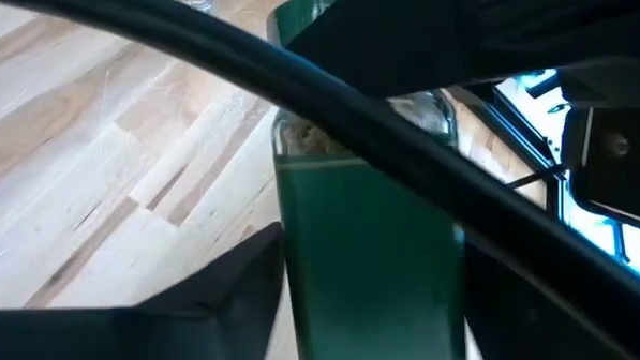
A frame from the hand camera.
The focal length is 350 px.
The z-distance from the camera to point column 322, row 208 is 8.0cm.
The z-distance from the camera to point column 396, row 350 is 8.3cm.
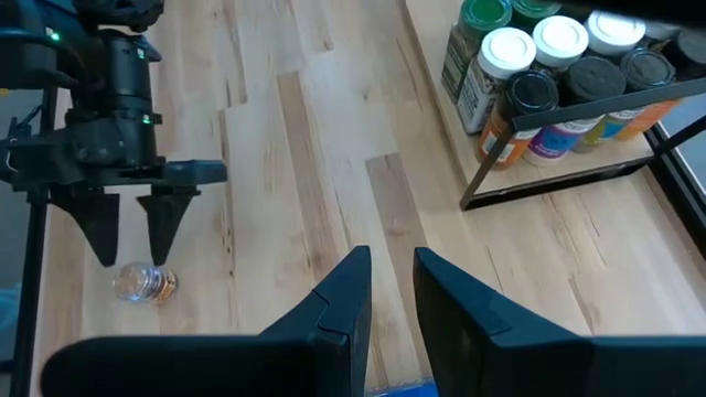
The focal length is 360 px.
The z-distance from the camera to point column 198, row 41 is 52.9cm.
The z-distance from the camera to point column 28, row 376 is 38.2cm.
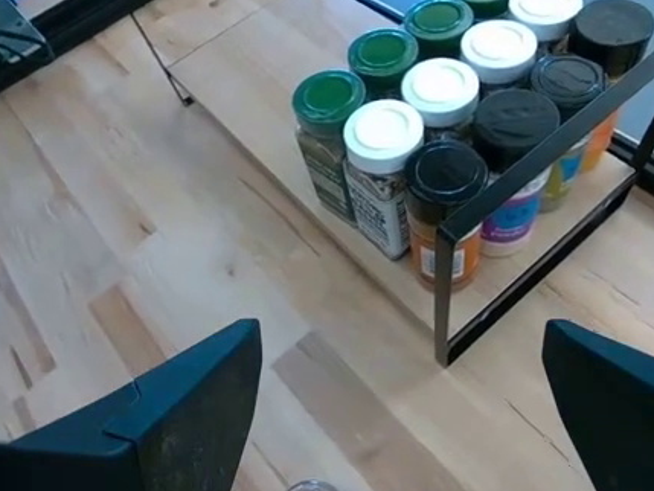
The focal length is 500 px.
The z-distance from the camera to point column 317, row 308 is 39.5cm.
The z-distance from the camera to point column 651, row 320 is 33.6cm.
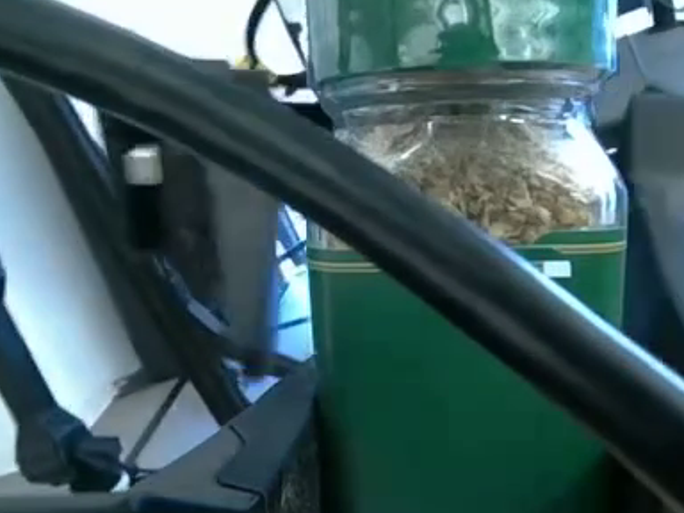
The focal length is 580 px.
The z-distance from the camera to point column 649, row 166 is 13.4cm.
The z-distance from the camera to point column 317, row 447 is 8.1cm.
